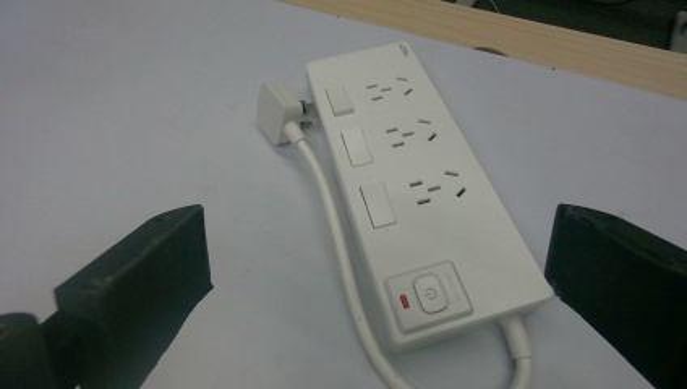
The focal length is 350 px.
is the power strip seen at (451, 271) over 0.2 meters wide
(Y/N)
N
